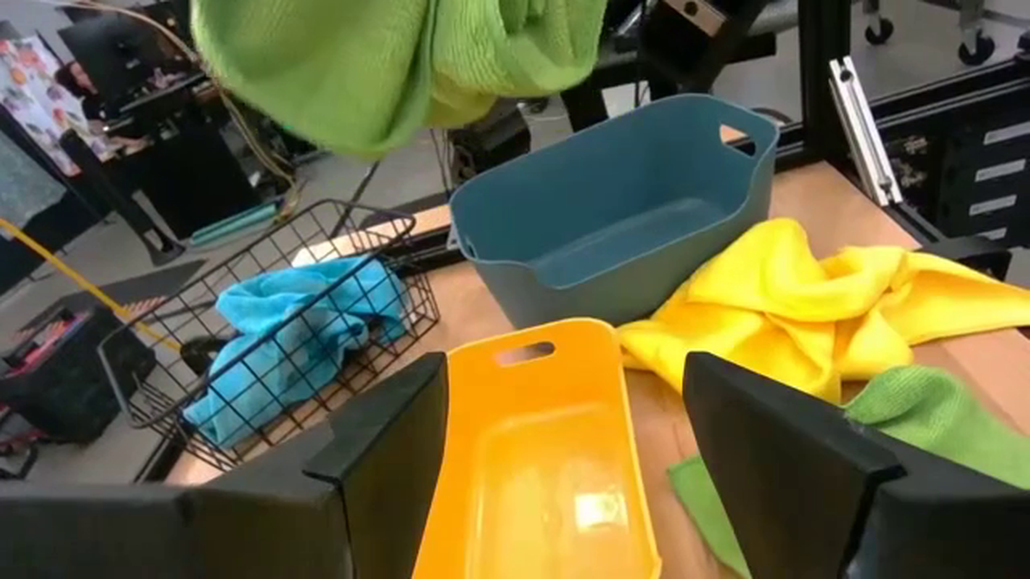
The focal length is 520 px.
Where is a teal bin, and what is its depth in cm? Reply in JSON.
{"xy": [626, 209], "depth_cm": 57.8}
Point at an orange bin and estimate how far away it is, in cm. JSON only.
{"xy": [531, 435], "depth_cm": 40.9}
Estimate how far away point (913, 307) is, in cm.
36.9
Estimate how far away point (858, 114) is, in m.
0.498
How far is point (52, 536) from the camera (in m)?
0.036
